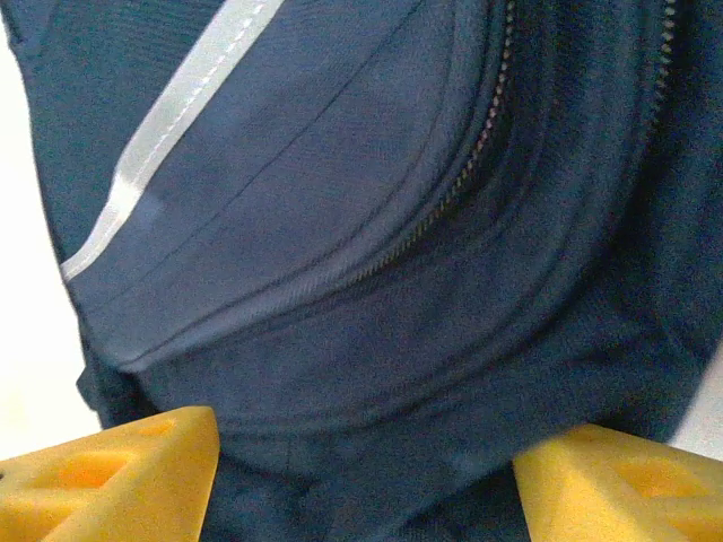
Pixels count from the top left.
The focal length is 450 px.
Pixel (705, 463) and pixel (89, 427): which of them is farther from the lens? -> Pixel (89, 427) is farther.
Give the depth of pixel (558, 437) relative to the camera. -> I'd estimate 7.6 centimetres.
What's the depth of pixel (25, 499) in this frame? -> Roughly 5.9 centimetres from the viewpoint.
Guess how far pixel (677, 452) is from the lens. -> 7.1 centimetres.
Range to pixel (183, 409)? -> Somewhere near 8.7 centimetres.
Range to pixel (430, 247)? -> I'd estimate 9.5 centimetres.
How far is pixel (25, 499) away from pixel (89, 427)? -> It comes to 39.8 centimetres.
